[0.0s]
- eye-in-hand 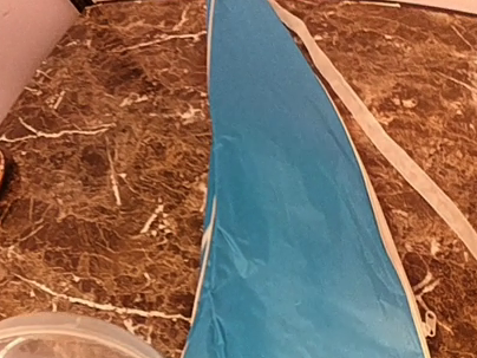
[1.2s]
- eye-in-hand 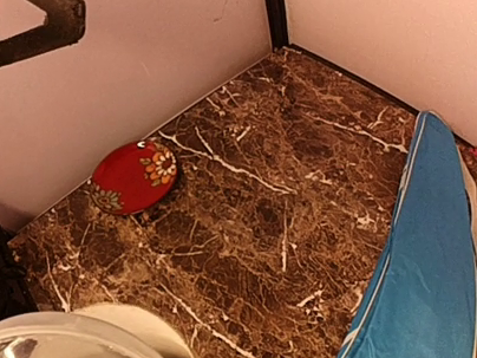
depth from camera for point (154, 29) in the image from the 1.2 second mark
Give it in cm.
The depth is 68.3 centimeters.
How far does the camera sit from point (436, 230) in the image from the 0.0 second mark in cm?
34.2 centimeters.
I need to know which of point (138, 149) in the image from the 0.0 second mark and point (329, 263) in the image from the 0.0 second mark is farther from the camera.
I think point (138, 149) in the image from the 0.0 second mark.
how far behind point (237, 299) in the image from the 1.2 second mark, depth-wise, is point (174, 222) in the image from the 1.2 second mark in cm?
Roughly 9.1 centimeters farther from the camera.
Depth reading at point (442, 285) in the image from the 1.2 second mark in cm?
46.9 centimeters from the camera.
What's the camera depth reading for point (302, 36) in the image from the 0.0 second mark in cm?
The camera is 50.1 centimeters from point (302, 36) in the image from the 0.0 second mark.
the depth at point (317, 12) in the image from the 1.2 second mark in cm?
77.4 centimeters from the camera.
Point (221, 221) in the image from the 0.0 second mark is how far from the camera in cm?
Approximately 38.2 centimeters.
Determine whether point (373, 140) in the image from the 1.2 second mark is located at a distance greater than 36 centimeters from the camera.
yes
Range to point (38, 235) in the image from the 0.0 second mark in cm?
Depth: 48.1 centimeters.
